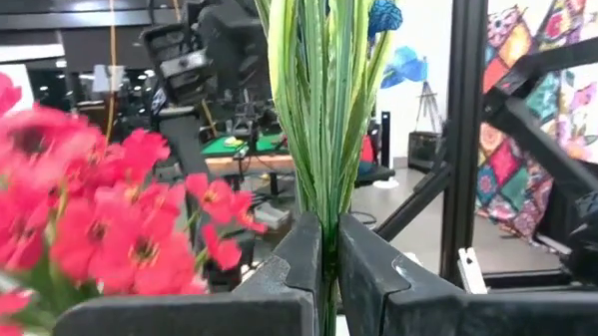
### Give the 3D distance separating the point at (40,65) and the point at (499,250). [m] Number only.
5.57

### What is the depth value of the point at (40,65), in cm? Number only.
422

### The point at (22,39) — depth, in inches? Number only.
161

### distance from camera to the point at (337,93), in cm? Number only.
11

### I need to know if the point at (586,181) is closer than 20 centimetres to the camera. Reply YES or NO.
NO

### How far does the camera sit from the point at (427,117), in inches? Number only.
179

